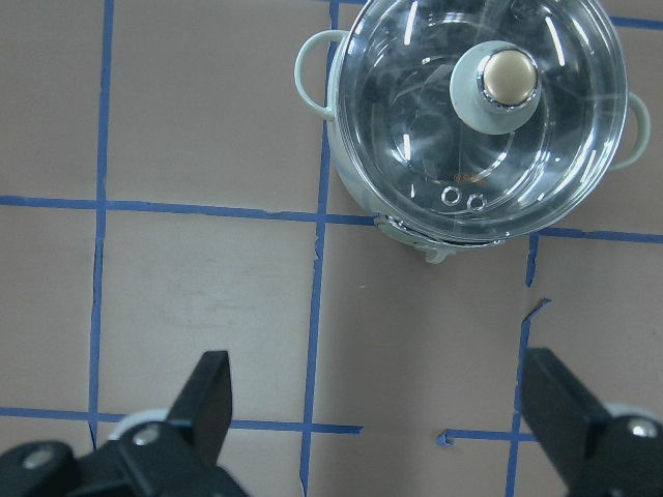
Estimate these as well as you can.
in the picture how much farther away pixel (89, 242) is than pixel (405, 177)
Answer in centimetres. Format: JSON

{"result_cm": 13.4}

does pixel (561, 138) sit closer to the lens than pixel (464, 416) does
Format: JSON

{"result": true}

How far off is pixel (329, 457) from whoever took this picture in centimetres? Format: JSON

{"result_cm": 52.8}

What is the distance between pixel (405, 177) and pixel (561, 138), measured point to point in centimetres? Format: JSON

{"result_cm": 12.9}

